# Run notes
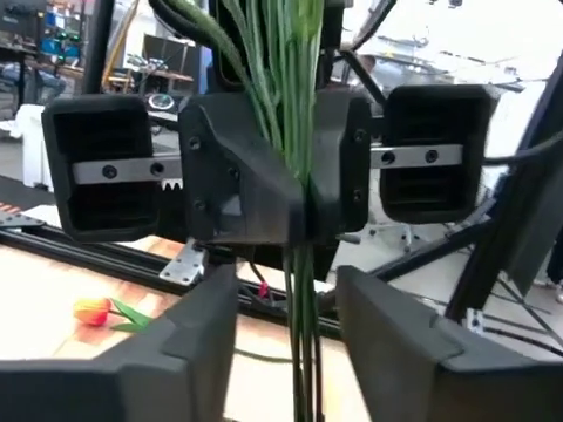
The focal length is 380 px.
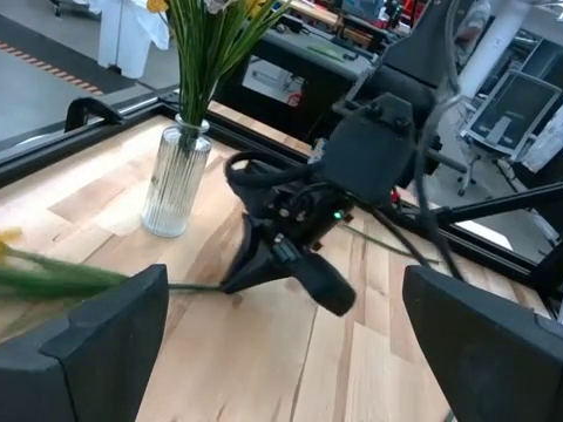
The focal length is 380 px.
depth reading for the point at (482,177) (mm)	4061
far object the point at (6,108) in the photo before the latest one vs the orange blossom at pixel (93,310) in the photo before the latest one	point at (6,108) in the photo before the latest one
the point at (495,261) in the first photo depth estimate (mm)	525
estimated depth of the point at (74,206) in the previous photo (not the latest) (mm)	156
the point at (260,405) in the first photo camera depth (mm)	421
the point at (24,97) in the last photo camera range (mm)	2153
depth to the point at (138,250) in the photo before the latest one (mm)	640
